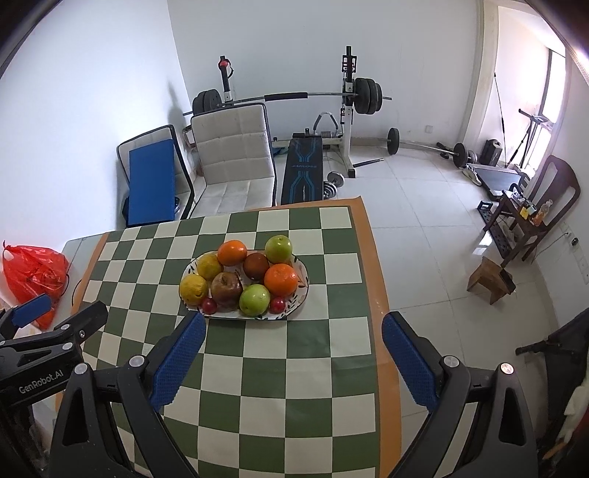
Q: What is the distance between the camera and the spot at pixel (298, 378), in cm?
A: 34.3
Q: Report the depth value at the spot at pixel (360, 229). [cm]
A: 52.5
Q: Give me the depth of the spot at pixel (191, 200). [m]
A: 1.163
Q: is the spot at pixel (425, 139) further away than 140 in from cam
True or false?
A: false
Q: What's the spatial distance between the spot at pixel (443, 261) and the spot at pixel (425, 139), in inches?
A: 63.0
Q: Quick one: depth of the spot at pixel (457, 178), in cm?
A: 178.5
